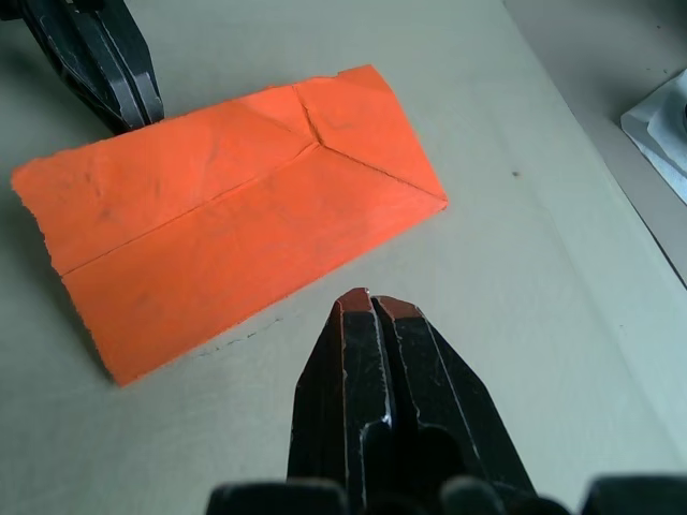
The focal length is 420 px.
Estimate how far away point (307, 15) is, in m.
0.22
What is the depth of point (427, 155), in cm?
20.1
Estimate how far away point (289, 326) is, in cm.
15.0
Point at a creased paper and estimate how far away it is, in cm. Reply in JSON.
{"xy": [215, 248], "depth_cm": 15.2}
